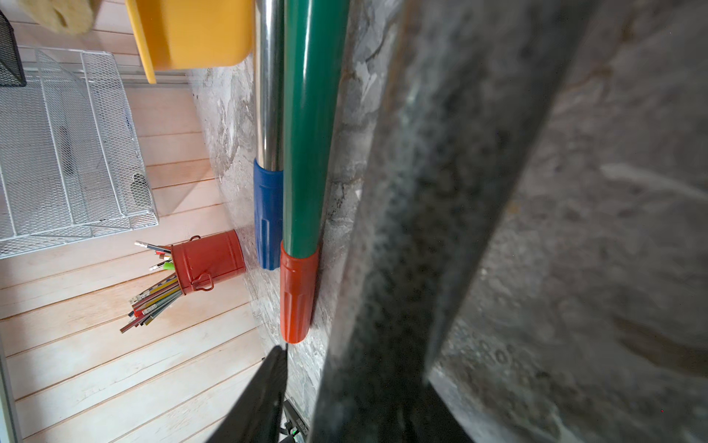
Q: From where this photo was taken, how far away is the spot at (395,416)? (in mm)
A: Roughly 77 mm.
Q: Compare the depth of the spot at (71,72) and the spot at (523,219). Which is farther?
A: The spot at (71,72).
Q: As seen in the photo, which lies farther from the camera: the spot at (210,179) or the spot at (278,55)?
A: The spot at (210,179).
